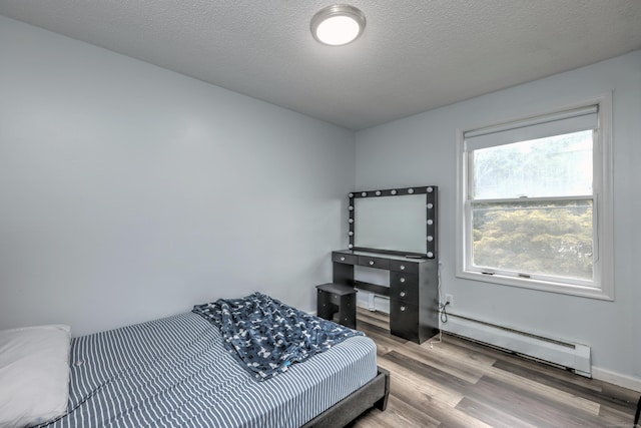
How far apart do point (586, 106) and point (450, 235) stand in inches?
62.7

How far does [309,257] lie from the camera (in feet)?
11.4

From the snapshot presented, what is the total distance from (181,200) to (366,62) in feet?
6.54

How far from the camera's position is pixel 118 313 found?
2.11 meters

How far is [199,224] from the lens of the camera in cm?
255

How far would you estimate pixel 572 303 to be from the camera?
231cm

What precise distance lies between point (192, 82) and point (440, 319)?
11.7 ft

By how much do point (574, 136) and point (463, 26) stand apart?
1536mm

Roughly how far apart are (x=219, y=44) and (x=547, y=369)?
3.77 metres

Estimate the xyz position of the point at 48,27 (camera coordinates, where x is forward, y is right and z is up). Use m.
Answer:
(1.85, -1.87, 1.28)

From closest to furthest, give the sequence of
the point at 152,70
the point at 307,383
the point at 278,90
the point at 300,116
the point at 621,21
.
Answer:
1. the point at 307,383
2. the point at 621,21
3. the point at 152,70
4. the point at 278,90
5. the point at 300,116

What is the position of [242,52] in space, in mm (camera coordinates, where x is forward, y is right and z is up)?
(2100, -605, 1258)

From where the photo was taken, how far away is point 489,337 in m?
2.69

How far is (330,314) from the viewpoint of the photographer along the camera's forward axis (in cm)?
328

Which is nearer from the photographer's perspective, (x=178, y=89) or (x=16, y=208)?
(x=16, y=208)

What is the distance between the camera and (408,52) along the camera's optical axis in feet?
6.77

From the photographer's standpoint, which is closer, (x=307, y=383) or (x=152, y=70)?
(x=307, y=383)

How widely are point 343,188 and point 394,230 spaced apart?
0.95 m

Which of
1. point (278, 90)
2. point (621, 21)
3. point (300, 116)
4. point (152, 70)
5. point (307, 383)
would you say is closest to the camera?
point (307, 383)

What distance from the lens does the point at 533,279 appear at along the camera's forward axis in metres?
2.54

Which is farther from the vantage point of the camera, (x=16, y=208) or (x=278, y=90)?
(x=278, y=90)

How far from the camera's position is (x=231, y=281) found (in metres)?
2.76

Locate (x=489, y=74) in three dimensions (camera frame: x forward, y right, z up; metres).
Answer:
(2.39, 1.50, 1.24)
